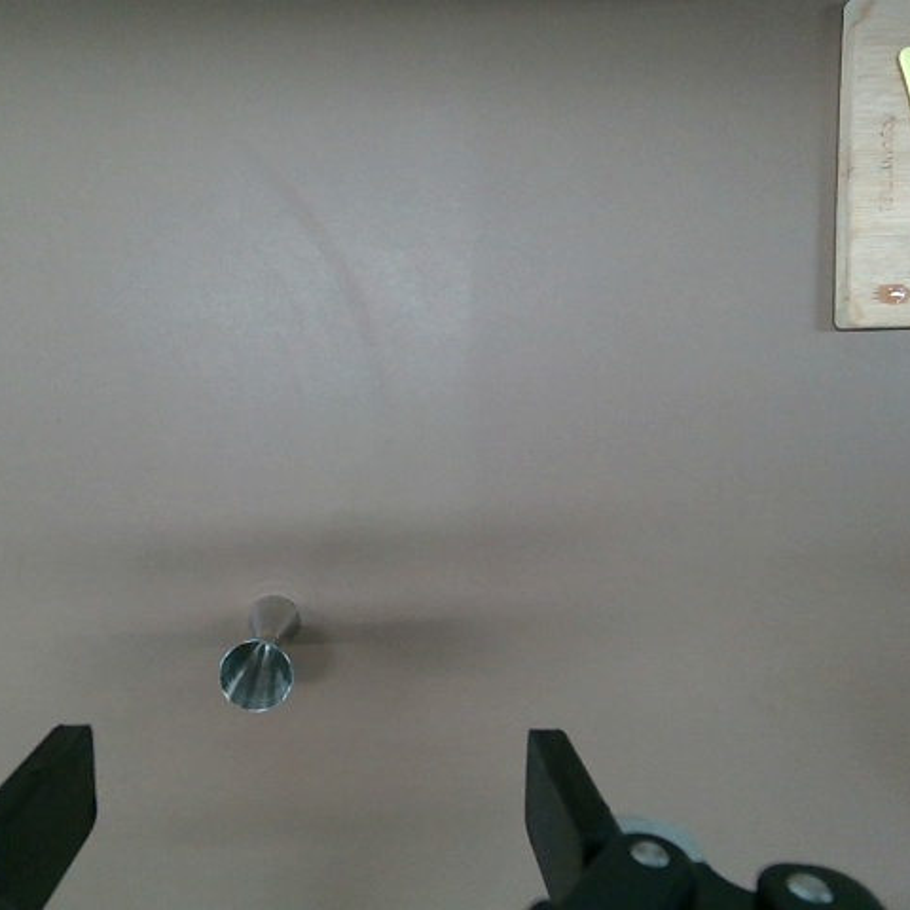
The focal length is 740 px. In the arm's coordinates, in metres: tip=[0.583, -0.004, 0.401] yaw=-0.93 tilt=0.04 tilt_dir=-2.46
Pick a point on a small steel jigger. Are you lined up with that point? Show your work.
Small steel jigger: at (262, 664)
Going straight down, the gripper lands at: (347, 476)
Gap right in the picture ≈ -0.055 m
Gap up in the picture ≈ -0.109 m
Picture right, in the arm's axes = (cos(yaw), sin(yaw)) = (cos(-0.93), sin(-0.93)) = (0.598, -0.802)
Picture up, in the arm's axes = (-sin(yaw), cos(yaw)) = (0.802, 0.598)
Move = gap right * picture right + gap up * picture up = -0.055 * (0.598, -0.802) + (-0.109) * (0.802, 0.598) = (-0.120, -0.021) m
Target = tip + move = (0.583, -0.004) + (-0.120, -0.021) = (0.463, -0.025) m
Length of the move = sqrt((-0.120)^2 + (-0.021)^2) = 0.122 m
Lined up (within 0.02 m)? 0.122 >= 0.02, so no
